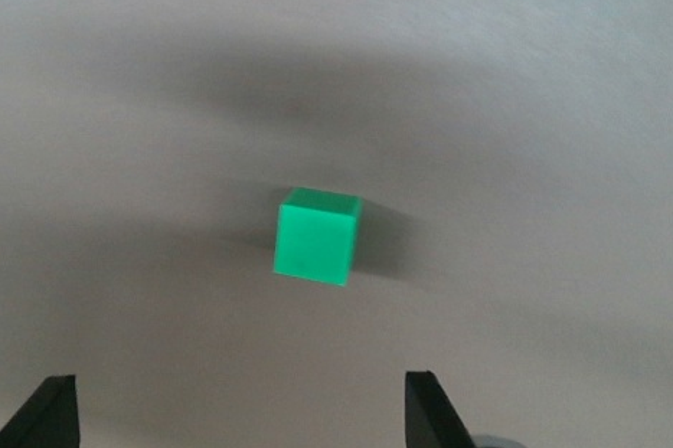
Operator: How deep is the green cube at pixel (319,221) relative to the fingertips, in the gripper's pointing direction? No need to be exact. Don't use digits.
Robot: ten centimetres
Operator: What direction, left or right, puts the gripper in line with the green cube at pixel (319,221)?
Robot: right
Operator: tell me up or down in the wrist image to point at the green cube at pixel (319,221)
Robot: up
